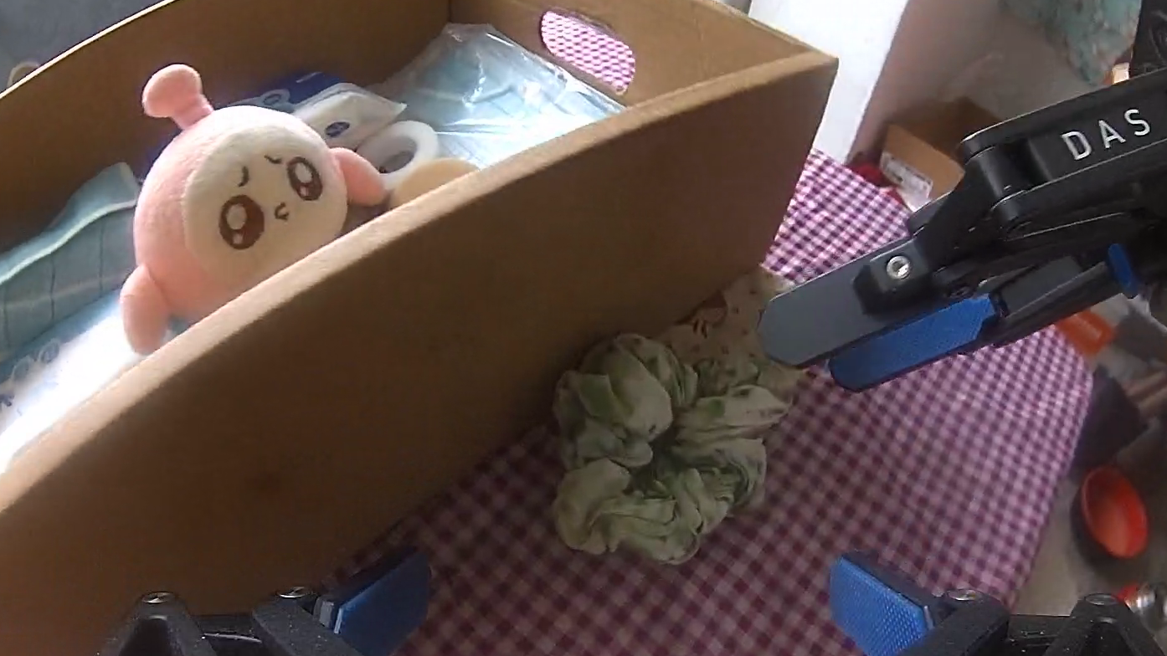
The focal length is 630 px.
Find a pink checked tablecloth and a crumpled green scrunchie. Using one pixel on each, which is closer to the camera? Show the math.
Pink checked tablecloth: at (880, 485), depth ≈ 23.3 cm
Crumpled green scrunchie: at (662, 443), depth ≈ 20.6 cm
Compare the depths: 20.6 < 23.3
Answer: crumpled green scrunchie
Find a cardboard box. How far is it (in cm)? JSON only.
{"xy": [377, 358], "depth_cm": 13.4}
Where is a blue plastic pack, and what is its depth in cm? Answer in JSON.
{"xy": [504, 91], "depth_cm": 30.5}
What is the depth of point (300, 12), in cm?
26.3
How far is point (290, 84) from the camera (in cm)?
27.4
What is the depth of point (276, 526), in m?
0.14
